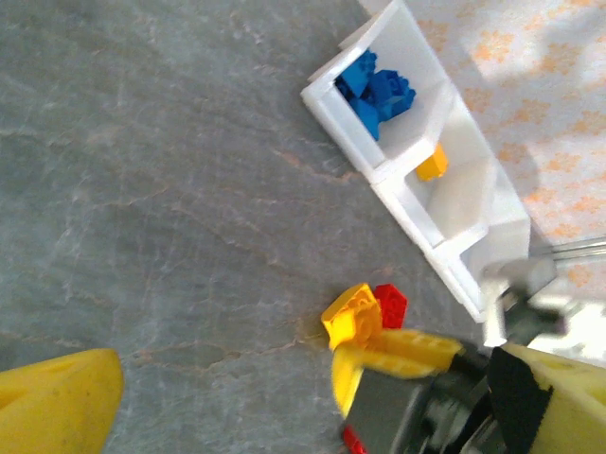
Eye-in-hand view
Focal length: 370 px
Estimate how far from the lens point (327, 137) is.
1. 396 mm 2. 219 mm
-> 1
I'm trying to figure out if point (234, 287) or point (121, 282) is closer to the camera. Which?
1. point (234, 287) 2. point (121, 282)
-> 2
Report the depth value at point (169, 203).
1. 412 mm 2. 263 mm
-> 2
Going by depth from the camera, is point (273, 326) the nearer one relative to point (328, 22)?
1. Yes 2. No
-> 1
